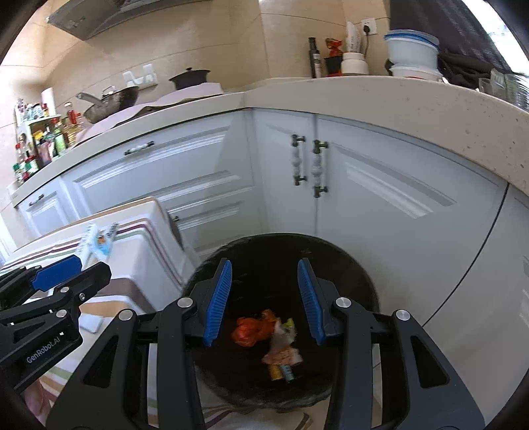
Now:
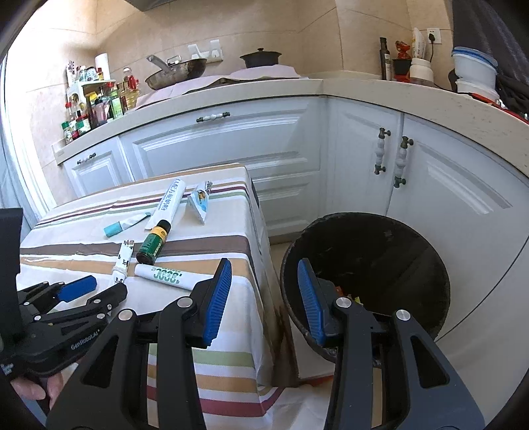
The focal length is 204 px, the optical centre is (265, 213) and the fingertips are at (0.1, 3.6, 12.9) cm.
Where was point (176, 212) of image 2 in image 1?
[89, 256]
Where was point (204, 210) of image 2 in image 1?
[105, 253]
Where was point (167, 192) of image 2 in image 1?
[83, 236]
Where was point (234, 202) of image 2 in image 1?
[132, 242]
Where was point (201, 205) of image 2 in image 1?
[101, 250]
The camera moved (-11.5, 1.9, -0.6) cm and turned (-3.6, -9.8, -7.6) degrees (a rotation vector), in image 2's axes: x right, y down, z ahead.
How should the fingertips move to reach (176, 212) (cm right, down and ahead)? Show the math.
Same point in image 1: (89, 256)
Lens distortion: too large to triangulate
Estimated depth ≈ 30.0 cm
Right of the camera ≈ -14.0 cm
Down from the camera ≈ -0.2 cm
Offset = (right, down, depth) - fingertips = (-14.0, -0.2, 30.0) - (0.1, 3.6, 12.9) = (-14.1, -3.8, 17.1) cm
Would closing now pinch that exact spot? no
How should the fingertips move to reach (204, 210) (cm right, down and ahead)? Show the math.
Same point in image 1: (105, 253)
Lens distortion: too large to triangulate
Estimated depth ≈ 27.8 cm
Right of the camera ≈ -8.5 cm
Down from the camera ≈ -0.5 cm
Offset = (right, down, depth) - fingertips = (-8.5, -0.5, 27.8) - (0.1, 3.6, 12.9) = (-8.6, -4.1, 14.9) cm
Would closing now pinch that exact spot? no
